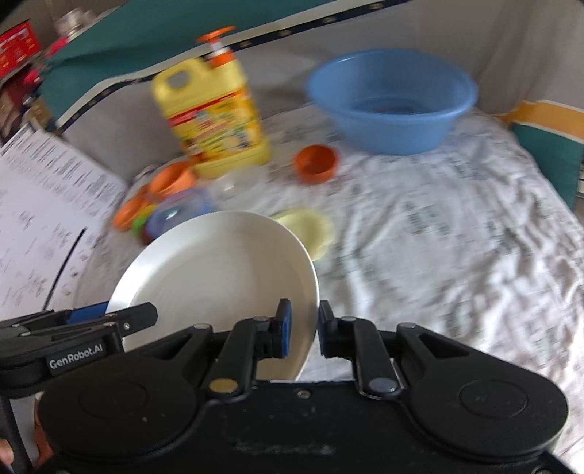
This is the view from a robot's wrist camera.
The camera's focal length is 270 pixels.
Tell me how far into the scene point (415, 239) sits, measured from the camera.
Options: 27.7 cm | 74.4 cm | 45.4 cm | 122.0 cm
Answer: 27.7 cm
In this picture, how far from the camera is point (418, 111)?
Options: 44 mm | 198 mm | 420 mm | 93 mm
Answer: 420 mm
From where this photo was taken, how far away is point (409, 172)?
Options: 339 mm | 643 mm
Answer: 339 mm
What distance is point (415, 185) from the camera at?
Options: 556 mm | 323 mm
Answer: 323 mm
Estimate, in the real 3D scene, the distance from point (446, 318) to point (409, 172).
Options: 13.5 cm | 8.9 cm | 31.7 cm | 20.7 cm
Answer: 20.7 cm
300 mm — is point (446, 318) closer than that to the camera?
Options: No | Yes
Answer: Yes
